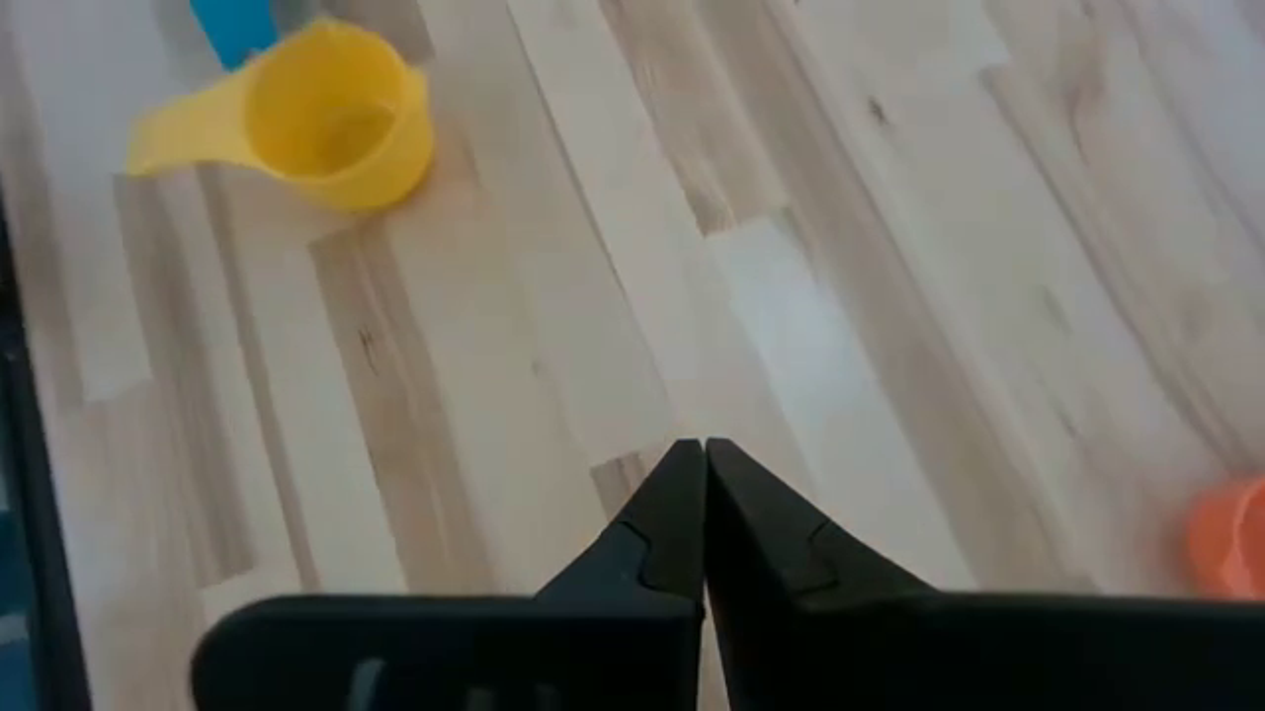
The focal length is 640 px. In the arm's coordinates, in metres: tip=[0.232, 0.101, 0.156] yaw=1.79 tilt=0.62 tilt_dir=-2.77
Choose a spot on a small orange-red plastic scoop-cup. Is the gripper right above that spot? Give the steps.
Small orange-red plastic scoop-cup: pixel (1228, 514)
Spot straight below the gripper: (709, 500)
Error right in the picture ≈ 0.204 m
Error up in the picture ≈ -0.005 m
Picture right, in the arm's axes = (cos(yaw), sin(yaw)) = (cos(1.79), sin(1.79)) = (-0.217, 0.976)
Picture up, in the arm's axes = (-sin(yaw), cos(yaw)) = (-0.976, -0.217)
Move = error right × picture right + error up × picture up = 0.204 × (-0.217, 0.976) + (-0.005) × (-0.976, -0.217) = (-0.039, 0.200) m
Target = tip + move = (0.232, 0.101) + (-0.039, 0.200) = (0.193, 0.301) m
Length of the move = √((-0.039)² + 0.200²) = 0.204 m
Lined up (within 0.02 m)? 0.204 ≥ 0.02, so no
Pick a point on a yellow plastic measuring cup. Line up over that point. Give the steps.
Yellow plastic measuring cup: pixel (313, 117)
Spot straight below the gripper: (709, 500)
Error right in the picture ≈ -0.186 m
Error up in the picture ≈ 0.179 m
Picture right, in the arm's axes = (cos(yaw), sin(yaw)) = (cos(1.79), sin(1.79)) = (-0.217, 0.976)
Picture up, in the arm's axes = (-sin(yaw), cos(yaw)) = (-0.976, -0.217)
Move = error right × picture right + error up × picture up = -0.186 × (-0.217, 0.976) + 0.179 × (-0.976, -0.217) = (-0.134, -0.220) m
Target = tip + move = (0.232, 0.101) + (-0.134, -0.220) = (0.098, -0.119) m
Length of the move = √((-0.134)² + (-0.220)²) = 0.258 m
Lined up before moving (within 0.02 m)? 0.258 ≥ 0.02, so no
